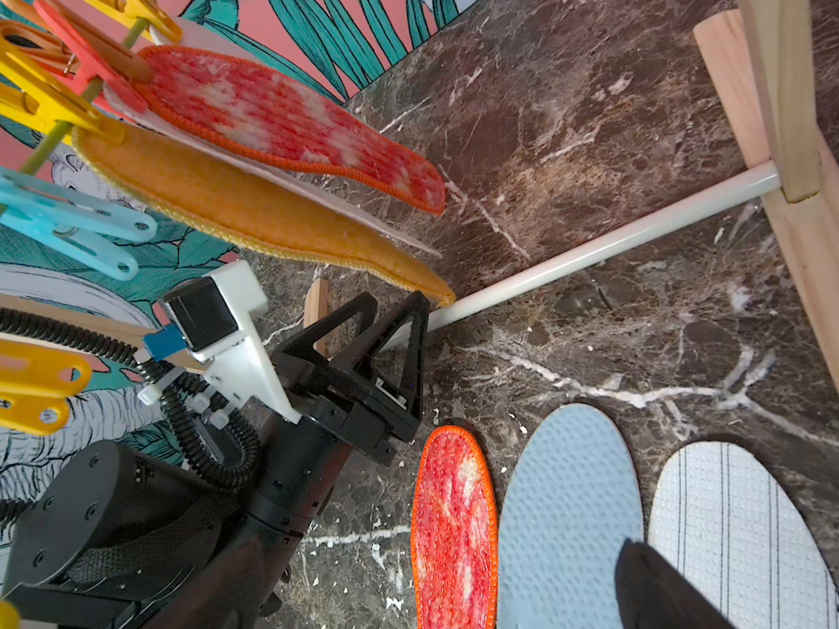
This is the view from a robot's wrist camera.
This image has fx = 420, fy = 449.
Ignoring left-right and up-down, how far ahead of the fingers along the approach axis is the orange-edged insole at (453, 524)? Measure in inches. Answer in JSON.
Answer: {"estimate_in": 6}
